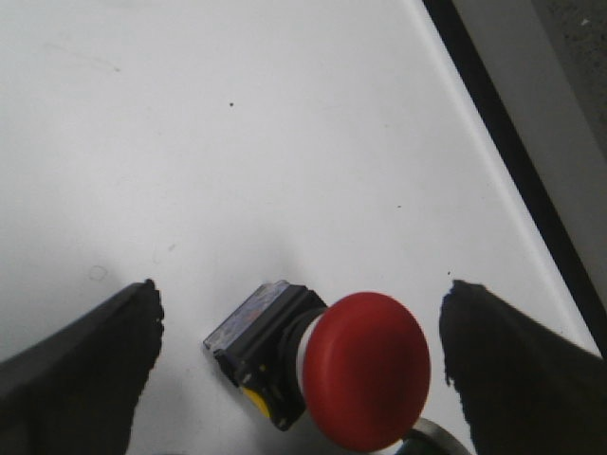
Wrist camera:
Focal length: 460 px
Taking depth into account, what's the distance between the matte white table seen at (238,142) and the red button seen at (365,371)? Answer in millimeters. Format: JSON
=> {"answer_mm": 110}
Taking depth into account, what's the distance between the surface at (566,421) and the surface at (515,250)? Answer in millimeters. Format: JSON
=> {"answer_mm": 214}
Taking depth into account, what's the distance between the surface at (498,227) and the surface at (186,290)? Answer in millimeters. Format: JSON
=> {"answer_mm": 179}
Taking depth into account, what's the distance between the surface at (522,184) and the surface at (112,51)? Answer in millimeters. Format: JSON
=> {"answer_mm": 232}
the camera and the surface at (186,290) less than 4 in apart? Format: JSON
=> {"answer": false}
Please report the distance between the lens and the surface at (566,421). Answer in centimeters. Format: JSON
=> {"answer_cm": 7.0}
